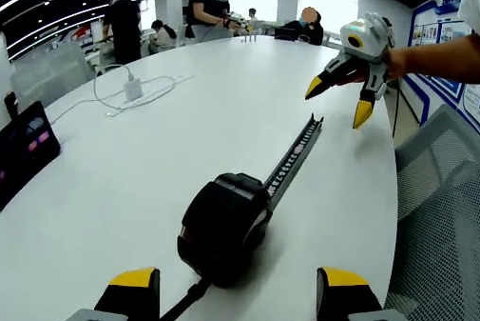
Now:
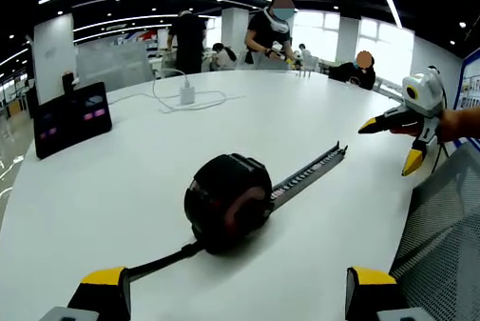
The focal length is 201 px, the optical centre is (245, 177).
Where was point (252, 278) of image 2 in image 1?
[271, 299]
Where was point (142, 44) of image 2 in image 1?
[76, 42]
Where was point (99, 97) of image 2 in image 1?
[39, 119]
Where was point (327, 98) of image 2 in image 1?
[279, 62]
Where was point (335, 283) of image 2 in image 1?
hidden
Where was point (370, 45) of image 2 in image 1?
[313, 1]
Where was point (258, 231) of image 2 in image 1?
[261, 247]
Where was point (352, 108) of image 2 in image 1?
[306, 69]
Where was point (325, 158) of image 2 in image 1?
[304, 136]
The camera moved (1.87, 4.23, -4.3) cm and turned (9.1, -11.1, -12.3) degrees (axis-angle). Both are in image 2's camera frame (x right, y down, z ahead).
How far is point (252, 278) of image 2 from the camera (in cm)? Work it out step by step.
Same point in image 1: (271, 299)
Lens distortion: too large to triangulate
Depth ≈ 17.6 cm
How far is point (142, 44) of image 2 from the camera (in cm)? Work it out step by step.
Same point in image 1: (76, 42)
Lens distortion: too large to triangulate
Depth ≈ 93.0 cm
